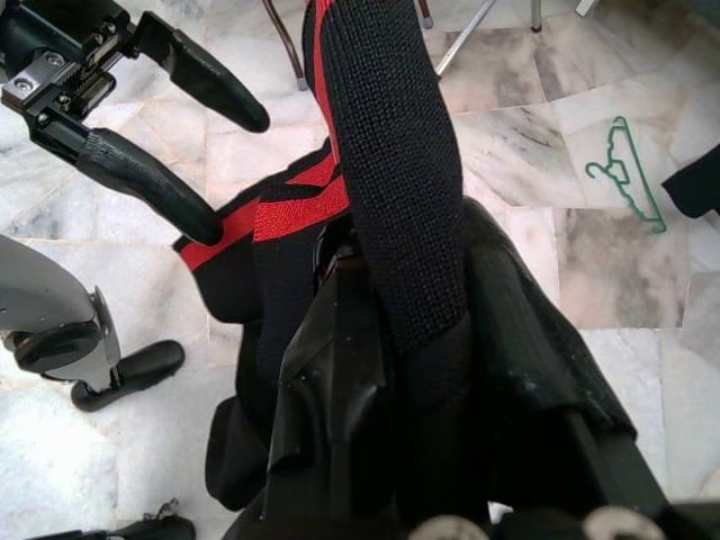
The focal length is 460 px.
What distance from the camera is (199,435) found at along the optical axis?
2.623 ft

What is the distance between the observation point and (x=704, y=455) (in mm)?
876

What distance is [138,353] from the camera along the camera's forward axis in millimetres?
822

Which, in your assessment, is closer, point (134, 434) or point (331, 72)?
point (331, 72)

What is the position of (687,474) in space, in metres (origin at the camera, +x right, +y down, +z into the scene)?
(0.623, 0.401, 0.858)

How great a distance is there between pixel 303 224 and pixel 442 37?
133.7cm

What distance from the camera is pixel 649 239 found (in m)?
1.06

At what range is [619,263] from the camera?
102.5 centimetres

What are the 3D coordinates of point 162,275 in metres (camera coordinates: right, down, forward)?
(-0.403, 0.024, 0.923)

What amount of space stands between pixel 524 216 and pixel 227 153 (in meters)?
0.70

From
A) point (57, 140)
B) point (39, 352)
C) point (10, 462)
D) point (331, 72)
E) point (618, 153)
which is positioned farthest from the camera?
point (618, 153)

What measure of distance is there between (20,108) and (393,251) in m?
0.20

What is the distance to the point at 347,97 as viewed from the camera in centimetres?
6.2

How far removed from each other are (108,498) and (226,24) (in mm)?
1146

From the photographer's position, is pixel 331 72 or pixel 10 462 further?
pixel 10 462

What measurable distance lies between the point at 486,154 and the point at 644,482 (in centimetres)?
111.9

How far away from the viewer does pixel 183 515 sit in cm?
74.6

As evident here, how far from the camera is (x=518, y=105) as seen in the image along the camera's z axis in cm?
119.7

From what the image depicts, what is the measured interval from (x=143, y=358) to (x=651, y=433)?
0.98 meters

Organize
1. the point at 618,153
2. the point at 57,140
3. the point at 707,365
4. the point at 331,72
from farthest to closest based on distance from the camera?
the point at 618,153, the point at 707,365, the point at 57,140, the point at 331,72

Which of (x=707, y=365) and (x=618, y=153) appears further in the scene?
(x=618, y=153)

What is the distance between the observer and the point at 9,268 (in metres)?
0.36

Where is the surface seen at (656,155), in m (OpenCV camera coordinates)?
(0.775, -0.282, 1.180)
